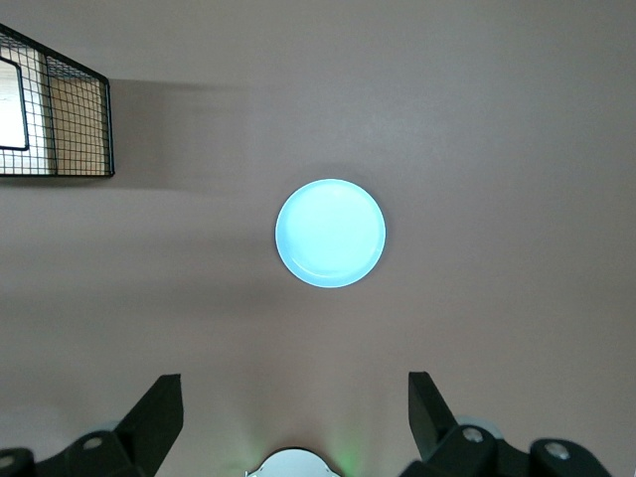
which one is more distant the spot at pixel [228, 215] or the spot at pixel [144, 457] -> The spot at pixel [228, 215] is more distant.
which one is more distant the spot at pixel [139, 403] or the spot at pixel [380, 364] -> The spot at pixel [380, 364] is more distant.
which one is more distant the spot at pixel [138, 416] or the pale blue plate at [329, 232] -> The pale blue plate at [329, 232] is more distant.
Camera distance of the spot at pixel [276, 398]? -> About 711 millimetres from the camera.
